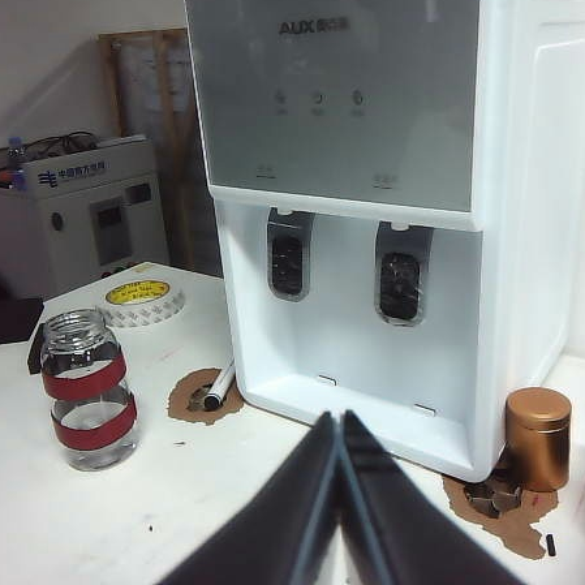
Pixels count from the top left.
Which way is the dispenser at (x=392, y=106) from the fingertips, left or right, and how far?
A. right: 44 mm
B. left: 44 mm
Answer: A
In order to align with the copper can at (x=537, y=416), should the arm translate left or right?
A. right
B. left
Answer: A
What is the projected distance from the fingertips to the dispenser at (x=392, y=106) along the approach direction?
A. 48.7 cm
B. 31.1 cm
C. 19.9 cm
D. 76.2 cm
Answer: B
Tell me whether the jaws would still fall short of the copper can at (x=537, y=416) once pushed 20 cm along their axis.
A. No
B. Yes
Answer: B
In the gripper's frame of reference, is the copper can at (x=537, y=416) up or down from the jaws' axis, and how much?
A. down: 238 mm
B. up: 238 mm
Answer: A
